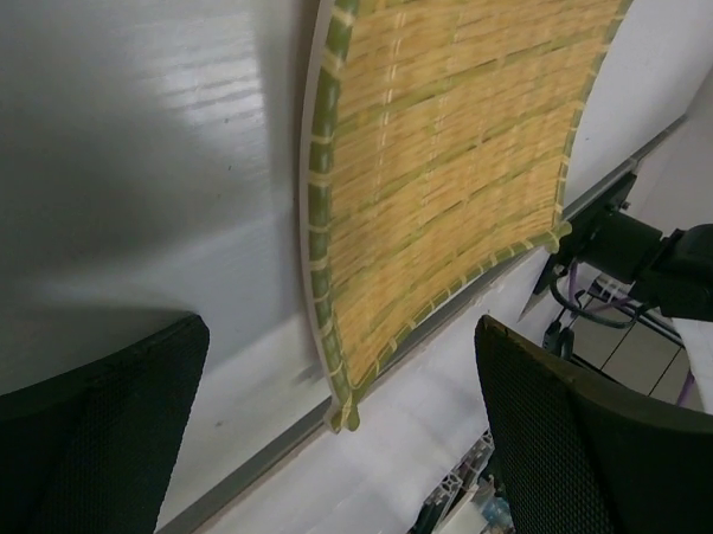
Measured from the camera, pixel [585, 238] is 471 mm away.
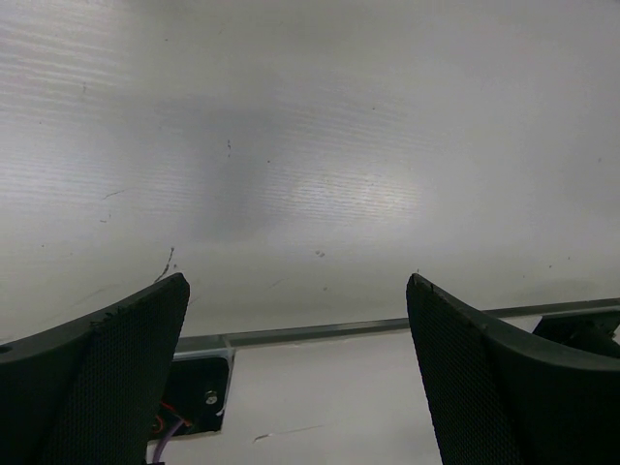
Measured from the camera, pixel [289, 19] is 221 mm away.
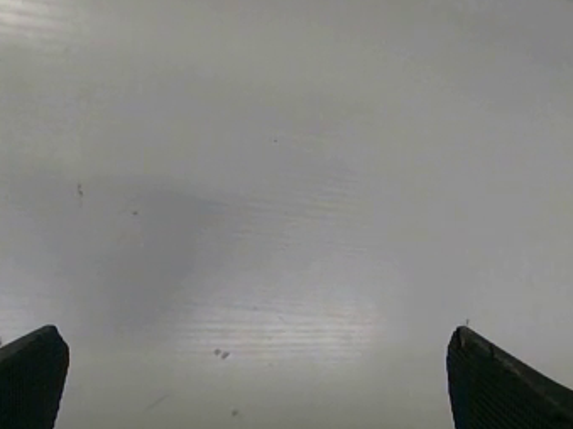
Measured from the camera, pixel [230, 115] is 346 mm away.
